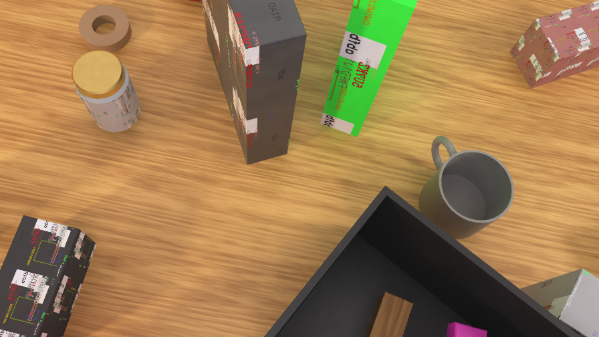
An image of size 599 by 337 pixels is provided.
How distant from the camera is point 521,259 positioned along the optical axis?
0.73 meters

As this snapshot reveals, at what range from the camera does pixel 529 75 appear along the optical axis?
32.13 inches

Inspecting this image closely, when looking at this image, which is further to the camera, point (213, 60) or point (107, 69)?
point (213, 60)

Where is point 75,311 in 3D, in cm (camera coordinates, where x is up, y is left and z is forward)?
(-16.9, 26.4, 66.7)

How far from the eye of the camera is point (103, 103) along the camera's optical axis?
66.7 cm

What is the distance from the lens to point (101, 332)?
661 millimetres

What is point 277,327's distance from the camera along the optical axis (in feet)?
1.69

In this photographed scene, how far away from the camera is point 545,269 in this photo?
73.2cm

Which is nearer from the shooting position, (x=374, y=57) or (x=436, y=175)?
(x=374, y=57)

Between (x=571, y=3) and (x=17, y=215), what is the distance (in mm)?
857

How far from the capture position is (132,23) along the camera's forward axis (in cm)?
80.8

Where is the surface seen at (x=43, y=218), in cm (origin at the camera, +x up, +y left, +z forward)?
(-6.2, 31.8, 70.2)

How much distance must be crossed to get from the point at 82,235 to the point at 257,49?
31.2 cm

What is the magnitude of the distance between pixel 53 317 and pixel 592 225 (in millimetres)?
680

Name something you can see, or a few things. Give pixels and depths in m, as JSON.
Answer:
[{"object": "box", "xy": [257, 69], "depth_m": 0.521}, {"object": "mug", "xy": [465, 190], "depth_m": 0.756}, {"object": "jar", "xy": [106, 90], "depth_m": 0.650}]

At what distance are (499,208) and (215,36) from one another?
15.97 inches

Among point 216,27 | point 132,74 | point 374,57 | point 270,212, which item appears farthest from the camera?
point 132,74

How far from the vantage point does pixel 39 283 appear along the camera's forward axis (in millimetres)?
599
